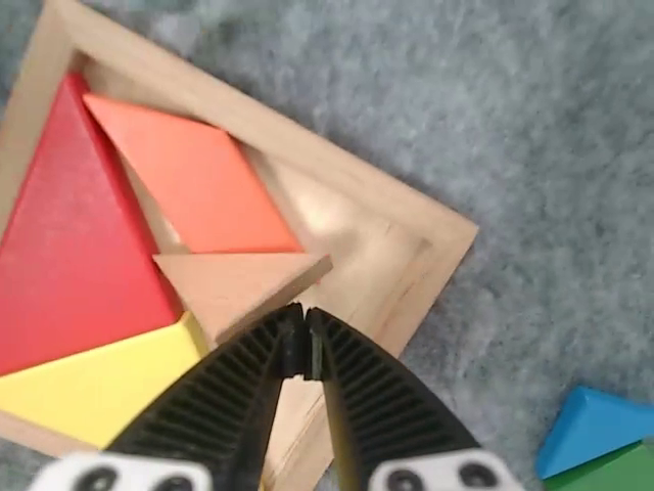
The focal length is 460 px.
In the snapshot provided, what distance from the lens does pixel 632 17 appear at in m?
0.128

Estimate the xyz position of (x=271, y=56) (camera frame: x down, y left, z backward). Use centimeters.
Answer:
(-5.1, 1.8, -12.4)

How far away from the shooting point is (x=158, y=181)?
127mm

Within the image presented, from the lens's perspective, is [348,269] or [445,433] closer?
[445,433]

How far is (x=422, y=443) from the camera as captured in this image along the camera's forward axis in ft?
0.271

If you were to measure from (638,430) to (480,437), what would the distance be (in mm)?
52

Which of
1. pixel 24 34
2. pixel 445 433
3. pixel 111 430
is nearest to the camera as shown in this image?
pixel 445 433

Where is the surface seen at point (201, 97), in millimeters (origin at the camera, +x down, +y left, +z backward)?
(-39, 35, -120)

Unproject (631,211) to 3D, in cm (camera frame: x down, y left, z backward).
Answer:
(-1.1, -9.1, -14.3)

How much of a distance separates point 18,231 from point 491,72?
0.139 metres

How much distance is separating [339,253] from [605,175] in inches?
3.27

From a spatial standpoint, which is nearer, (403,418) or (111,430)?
(403,418)

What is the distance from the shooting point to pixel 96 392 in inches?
5.53

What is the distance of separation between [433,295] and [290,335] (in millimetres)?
47

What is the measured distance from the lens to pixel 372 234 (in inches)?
5.42

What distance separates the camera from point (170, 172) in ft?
0.414

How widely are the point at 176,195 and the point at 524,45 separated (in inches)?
4.13

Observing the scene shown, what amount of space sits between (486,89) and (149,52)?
9.1 cm

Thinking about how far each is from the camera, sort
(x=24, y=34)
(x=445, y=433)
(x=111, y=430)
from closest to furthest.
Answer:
(x=445, y=433), (x=24, y=34), (x=111, y=430)

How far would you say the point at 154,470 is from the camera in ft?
0.236

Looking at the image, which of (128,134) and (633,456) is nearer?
(128,134)

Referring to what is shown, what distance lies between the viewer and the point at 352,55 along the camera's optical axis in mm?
125

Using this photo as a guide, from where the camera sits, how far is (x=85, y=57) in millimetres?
121
